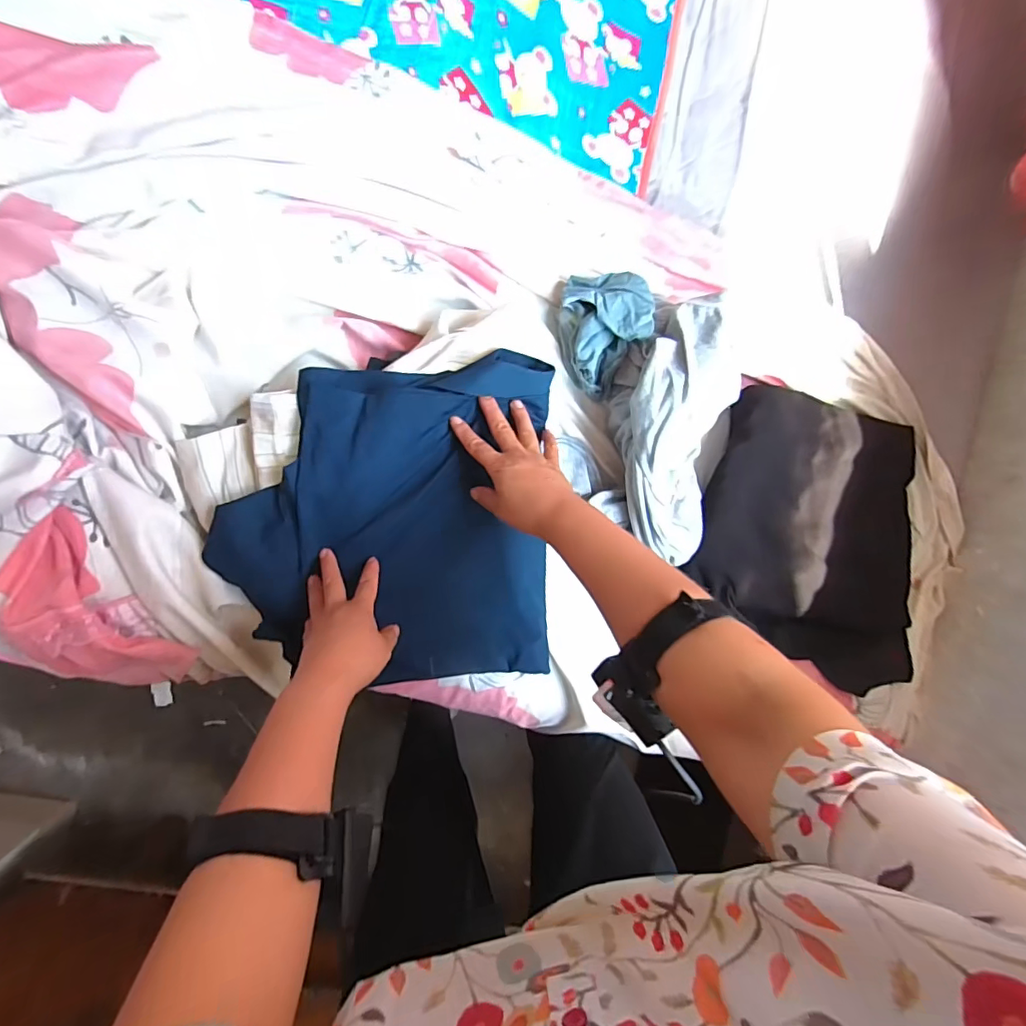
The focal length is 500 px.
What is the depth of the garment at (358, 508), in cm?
51.8
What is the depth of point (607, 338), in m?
0.543
